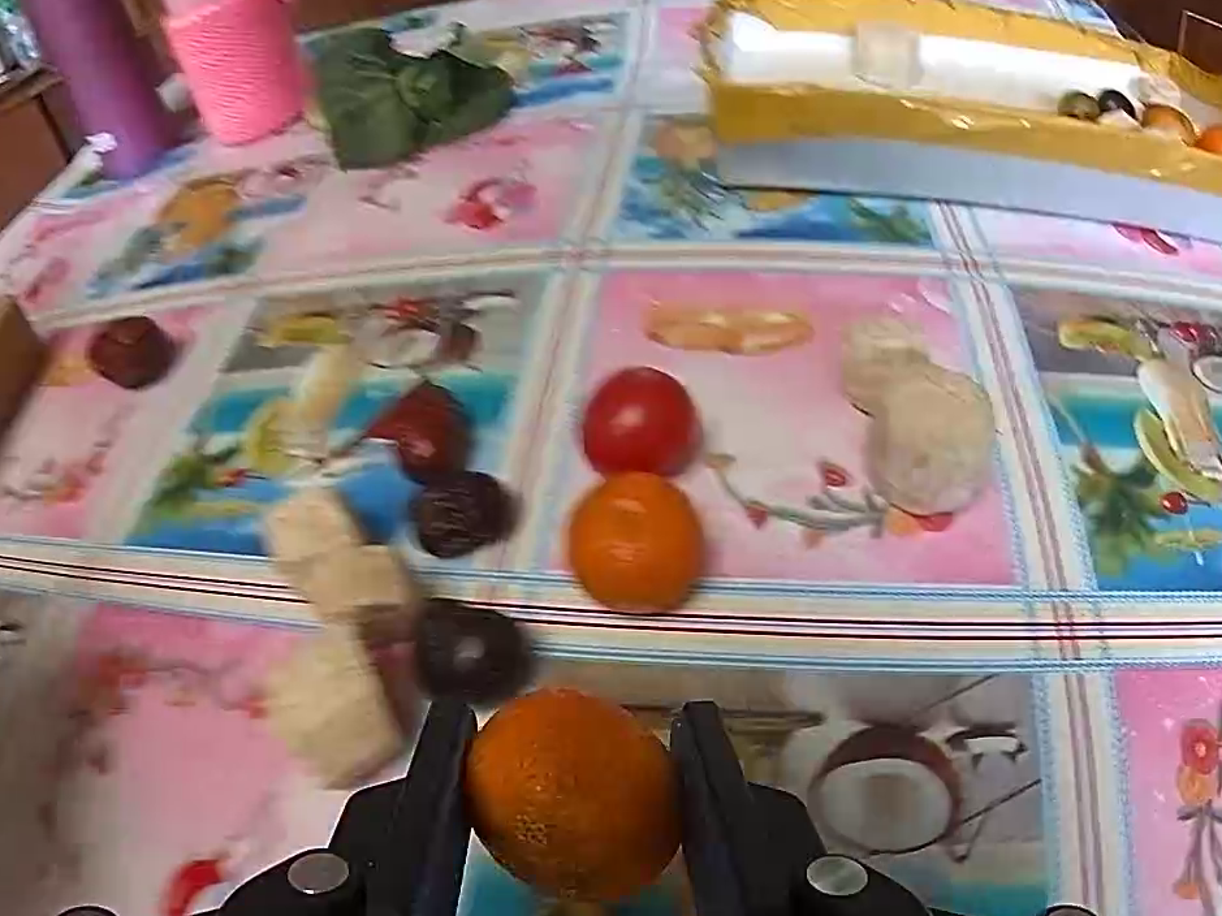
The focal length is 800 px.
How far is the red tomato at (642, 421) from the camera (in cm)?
20.7
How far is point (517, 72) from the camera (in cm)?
43.9
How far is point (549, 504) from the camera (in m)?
0.218
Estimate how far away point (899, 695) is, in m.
0.166
